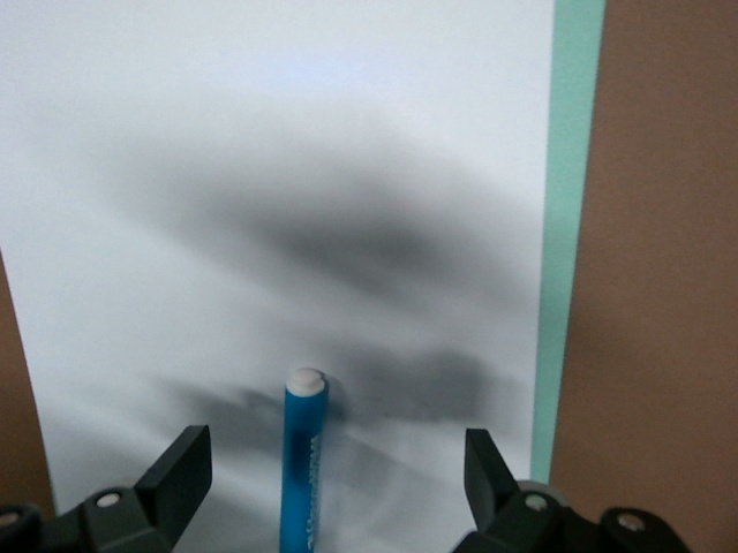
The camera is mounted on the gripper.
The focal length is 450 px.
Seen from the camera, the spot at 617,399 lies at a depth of 18.5 cm.
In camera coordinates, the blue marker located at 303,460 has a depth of 18.0 cm.
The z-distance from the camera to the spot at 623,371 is 18.2 cm.
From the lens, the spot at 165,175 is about 16.4 cm away.
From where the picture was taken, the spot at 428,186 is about 16.4 cm away.
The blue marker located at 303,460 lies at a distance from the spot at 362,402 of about 3.3 cm.
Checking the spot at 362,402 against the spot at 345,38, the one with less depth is the spot at 345,38.
